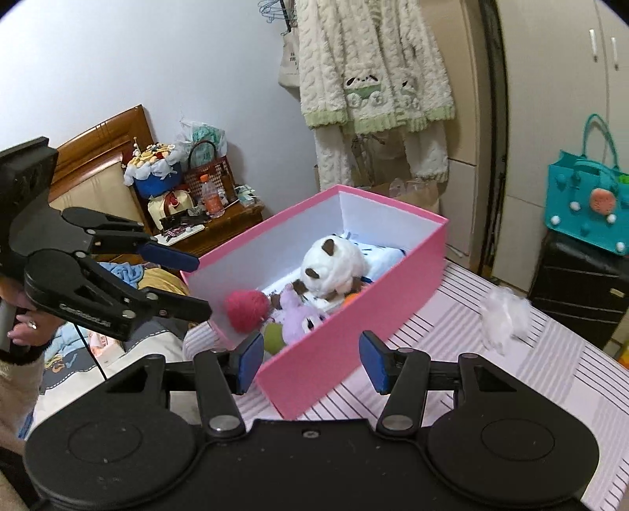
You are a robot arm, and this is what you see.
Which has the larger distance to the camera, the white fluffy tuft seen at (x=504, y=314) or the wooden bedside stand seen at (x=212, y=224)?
The wooden bedside stand
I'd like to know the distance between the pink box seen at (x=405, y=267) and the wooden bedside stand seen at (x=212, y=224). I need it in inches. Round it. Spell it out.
Thirty-five inches
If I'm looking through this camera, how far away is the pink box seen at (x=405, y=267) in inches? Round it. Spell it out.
Eleven inches
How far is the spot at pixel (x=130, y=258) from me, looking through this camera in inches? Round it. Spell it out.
Forty-two inches
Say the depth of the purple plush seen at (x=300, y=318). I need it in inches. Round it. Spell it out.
Twelve inches
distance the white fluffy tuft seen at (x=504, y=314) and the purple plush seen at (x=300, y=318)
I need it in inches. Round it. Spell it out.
Nine inches
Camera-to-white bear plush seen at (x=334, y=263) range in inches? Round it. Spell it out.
Fourteen inches
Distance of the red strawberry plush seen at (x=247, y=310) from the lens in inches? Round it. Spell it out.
Fifteen inches
